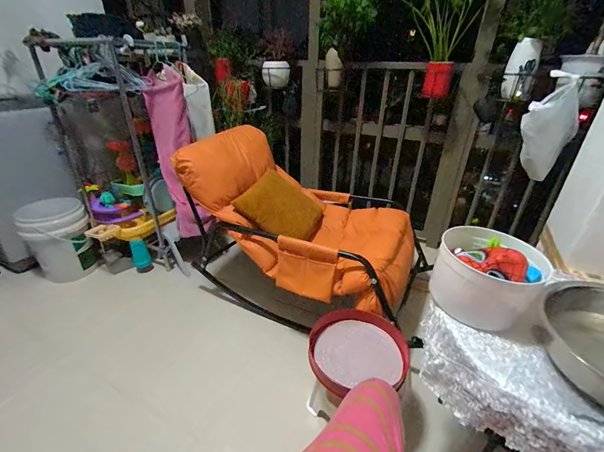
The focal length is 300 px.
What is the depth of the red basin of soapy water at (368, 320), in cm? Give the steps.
Endpoints: (308, 353), (410, 353)
Physical size ≈ 36.6 cm
Size in the image = 410 − 308 = 102 px
Depth = focal length × physical size ÷ size in the image = 300 × 36.6 ÷ 102 = 107.6 cm
